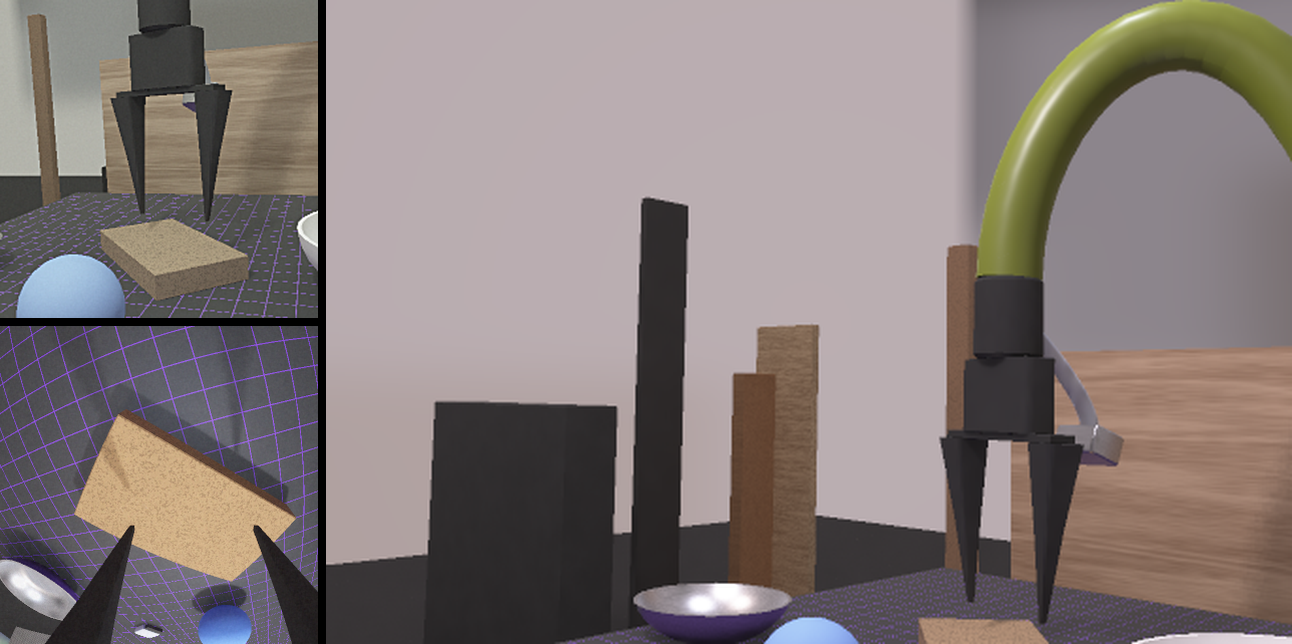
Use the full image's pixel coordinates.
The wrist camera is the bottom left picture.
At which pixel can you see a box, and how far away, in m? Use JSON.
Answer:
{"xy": [178, 500], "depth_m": 0.148}

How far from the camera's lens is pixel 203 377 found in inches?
5.06

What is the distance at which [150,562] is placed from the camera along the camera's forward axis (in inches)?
8.39

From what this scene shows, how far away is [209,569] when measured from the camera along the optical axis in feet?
0.59

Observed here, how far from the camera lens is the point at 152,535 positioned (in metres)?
0.17

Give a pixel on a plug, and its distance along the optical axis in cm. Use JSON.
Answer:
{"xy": [147, 631], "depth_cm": 28.2}

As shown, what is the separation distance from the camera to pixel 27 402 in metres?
0.15

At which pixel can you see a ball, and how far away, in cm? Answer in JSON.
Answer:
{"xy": [225, 628], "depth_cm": 19.9}

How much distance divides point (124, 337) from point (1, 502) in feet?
0.69

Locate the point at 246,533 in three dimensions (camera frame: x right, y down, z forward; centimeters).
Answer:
(6.8, 4.1, 15.9)

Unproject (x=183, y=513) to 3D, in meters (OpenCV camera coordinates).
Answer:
(0.017, 0.020, 0.153)

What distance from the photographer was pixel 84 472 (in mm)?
171

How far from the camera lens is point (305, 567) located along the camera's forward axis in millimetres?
211

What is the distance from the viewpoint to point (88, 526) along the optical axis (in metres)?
0.20
